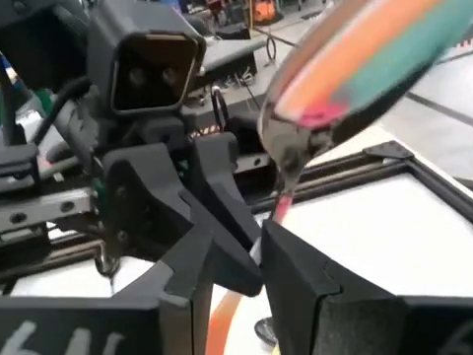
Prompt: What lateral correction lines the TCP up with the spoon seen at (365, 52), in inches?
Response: right by 1.1

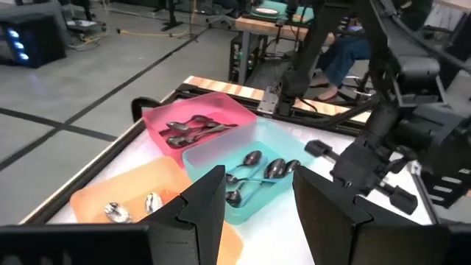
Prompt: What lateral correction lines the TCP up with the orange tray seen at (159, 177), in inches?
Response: left by 6.9

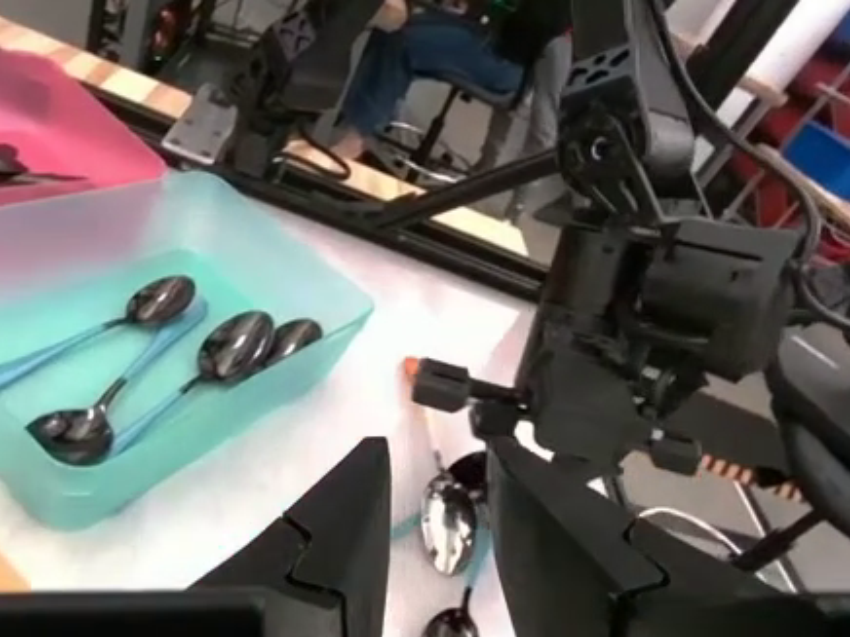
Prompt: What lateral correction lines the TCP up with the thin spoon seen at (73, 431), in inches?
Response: left by 6.9

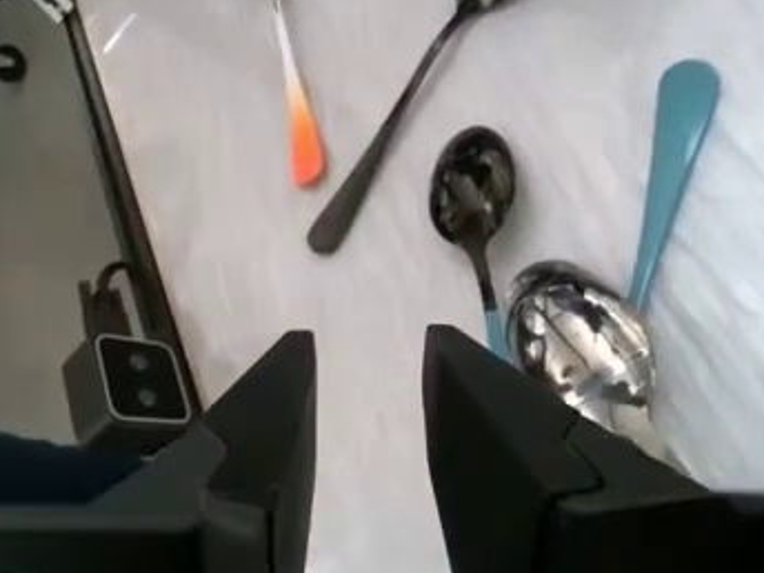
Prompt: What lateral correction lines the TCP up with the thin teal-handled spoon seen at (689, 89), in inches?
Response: right by 4.7

